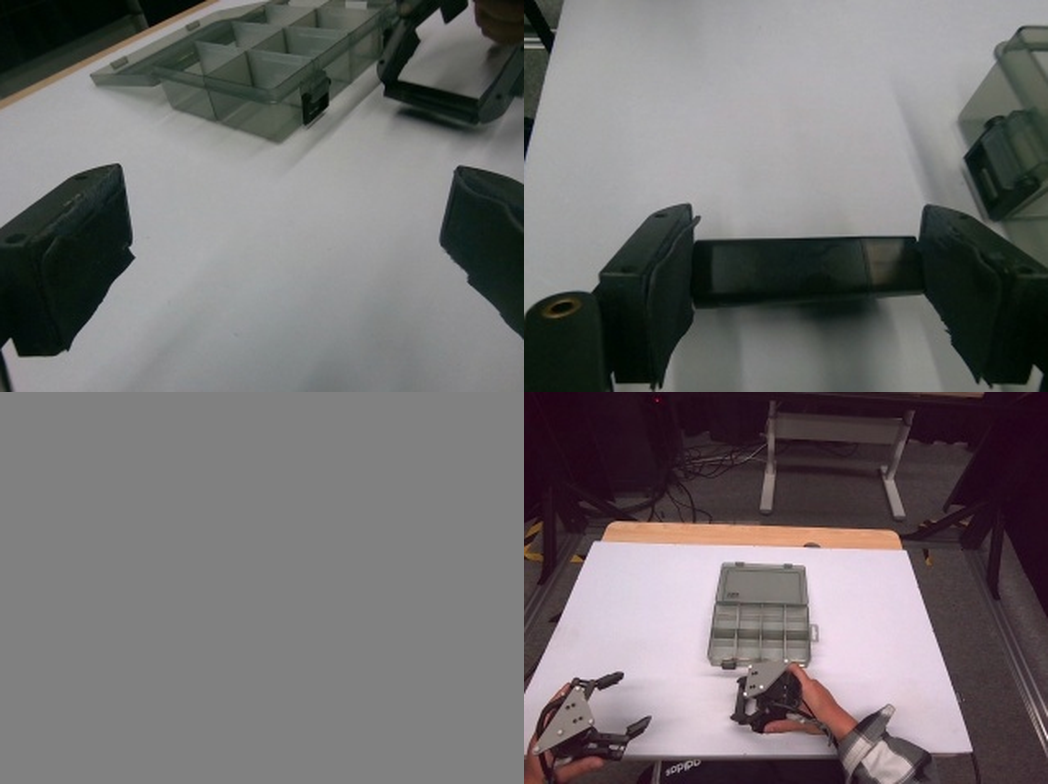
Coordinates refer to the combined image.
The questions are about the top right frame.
What would you say the width of the small dark bar located at 801,268 is? Answer: 14 millimeters
distance camera the small dark bar located at 801,268 Answer: 86 millimeters
If you measured the small dark bar located at 801,268 with a tape, what would you get along its longest side? Answer: 52 millimeters
